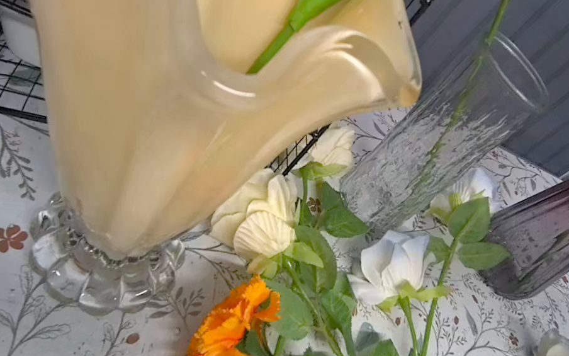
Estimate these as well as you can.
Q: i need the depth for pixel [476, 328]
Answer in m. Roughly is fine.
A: about 0.42 m
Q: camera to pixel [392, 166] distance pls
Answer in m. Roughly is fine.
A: about 0.38 m
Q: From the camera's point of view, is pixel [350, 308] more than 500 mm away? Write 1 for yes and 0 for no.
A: 0
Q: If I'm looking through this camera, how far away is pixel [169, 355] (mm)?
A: about 275 mm
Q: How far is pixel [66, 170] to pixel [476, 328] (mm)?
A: about 405 mm
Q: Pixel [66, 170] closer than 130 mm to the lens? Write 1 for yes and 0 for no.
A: 0
